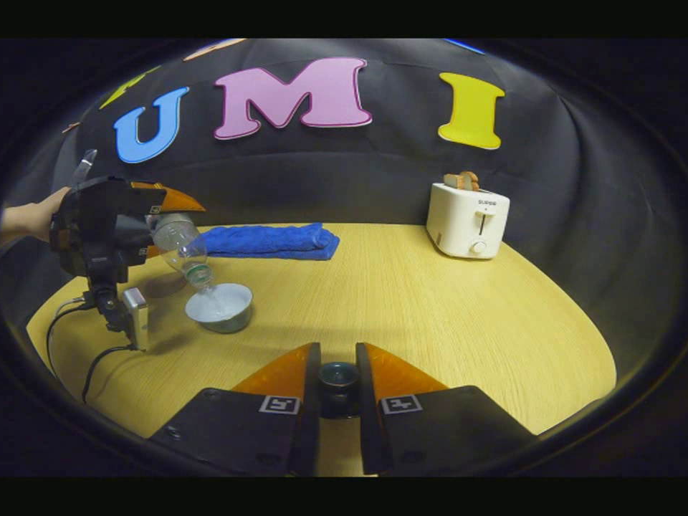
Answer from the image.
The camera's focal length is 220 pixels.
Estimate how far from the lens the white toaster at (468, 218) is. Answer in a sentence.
From the lens, the white toaster at (468, 218) is about 340 millimetres away.

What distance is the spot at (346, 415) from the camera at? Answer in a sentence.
In camera coordinates, the spot at (346, 415) has a depth of 86 millimetres.

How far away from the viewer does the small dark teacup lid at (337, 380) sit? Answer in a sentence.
The estimated depth of the small dark teacup lid at (337, 380) from the camera is 97 millimetres.

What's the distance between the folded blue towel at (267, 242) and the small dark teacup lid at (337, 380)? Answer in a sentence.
The distance of the folded blue towel at (267, 242) from the small dark teacup lid at (337, 380) is about 368 millimetres.

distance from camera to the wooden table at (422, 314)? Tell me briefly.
The depth of the wooden table at (422, 314) is 247 millimetres.

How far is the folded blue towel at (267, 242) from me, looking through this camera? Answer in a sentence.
The camera depth at the folded blue towel at (267, 242) is 416 millimetres.

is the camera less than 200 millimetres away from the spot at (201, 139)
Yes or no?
no

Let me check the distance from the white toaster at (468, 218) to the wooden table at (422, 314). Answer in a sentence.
Taking depth into account, the white toaster at (468, 218) and the wooden table at (422, 314) are 228 millimetres apart.

